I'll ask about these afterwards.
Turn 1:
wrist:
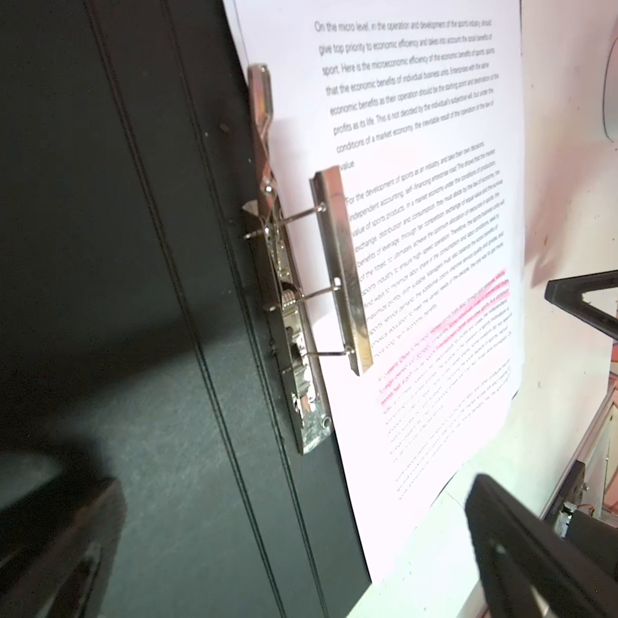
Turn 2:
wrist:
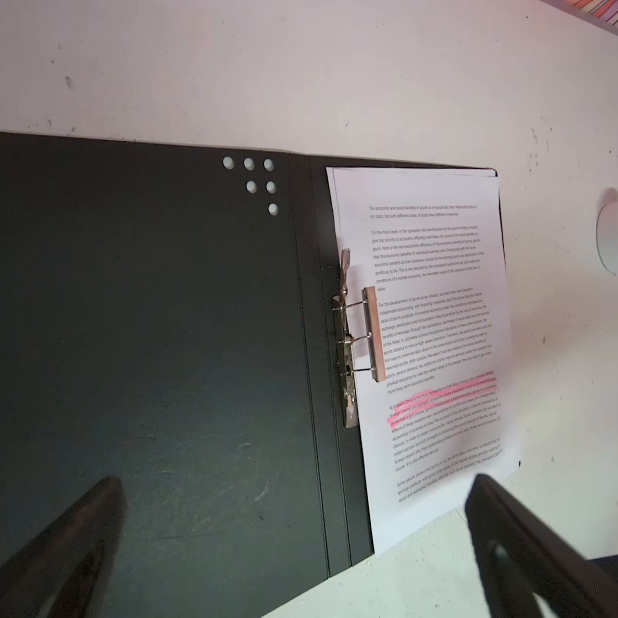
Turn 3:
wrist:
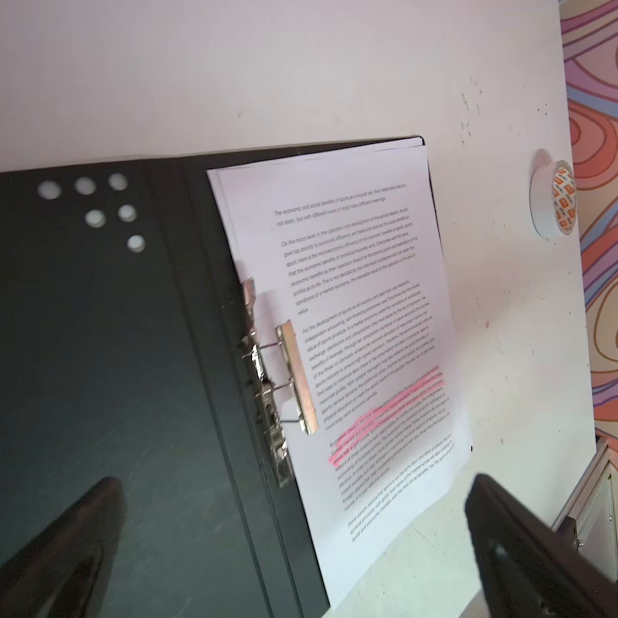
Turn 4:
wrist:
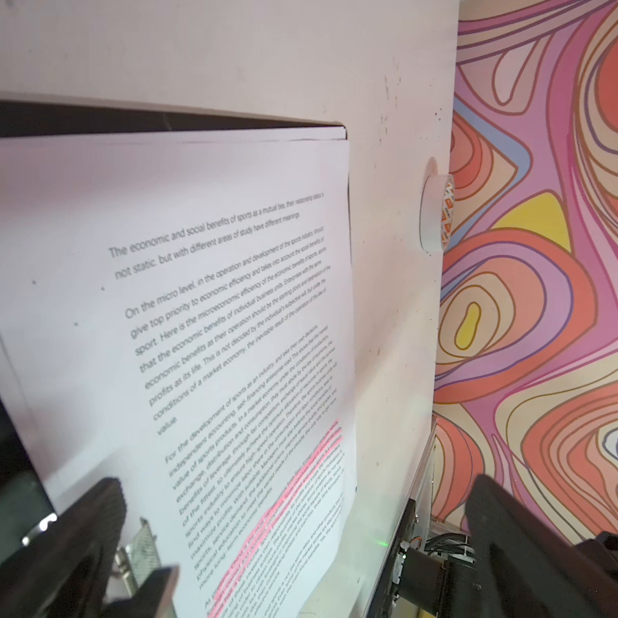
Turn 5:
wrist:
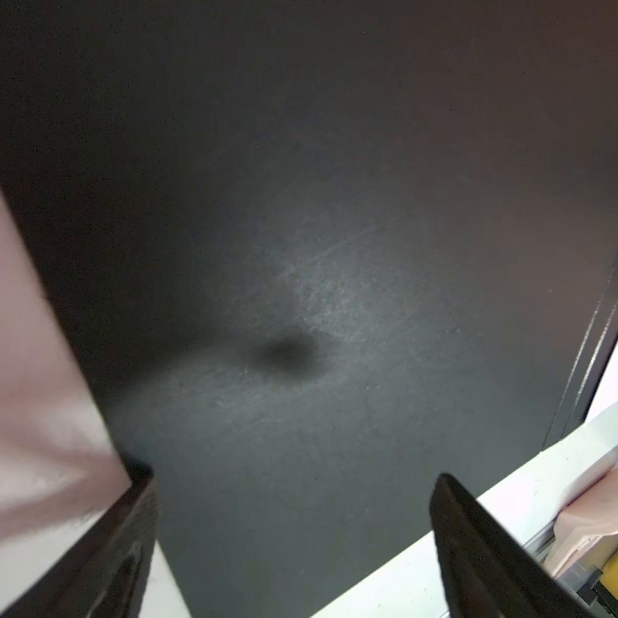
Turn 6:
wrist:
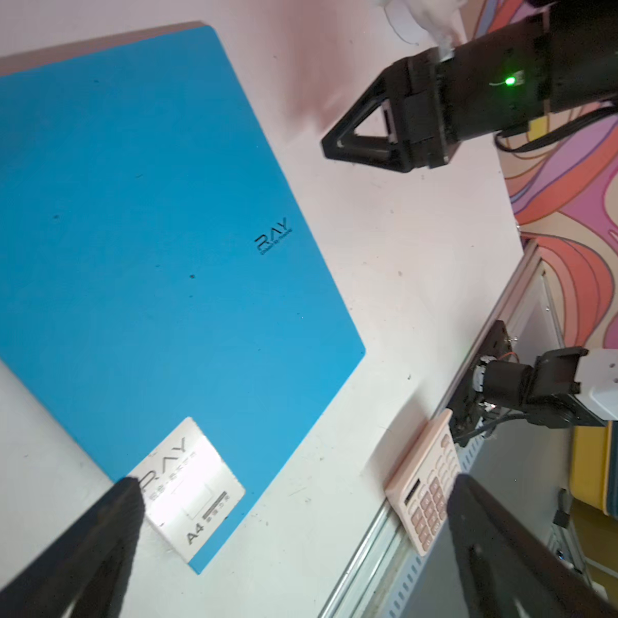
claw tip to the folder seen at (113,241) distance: 0.193 m.
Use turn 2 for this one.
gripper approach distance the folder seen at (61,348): 0.101 m.
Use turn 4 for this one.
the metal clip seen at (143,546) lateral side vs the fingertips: Left.
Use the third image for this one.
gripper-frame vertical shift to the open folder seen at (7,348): 0.003 m up.
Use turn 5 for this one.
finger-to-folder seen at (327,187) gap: 0.079 m.
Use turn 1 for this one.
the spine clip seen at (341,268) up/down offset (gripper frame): 0.045 m up.
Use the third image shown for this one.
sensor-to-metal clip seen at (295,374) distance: 0.232 m.
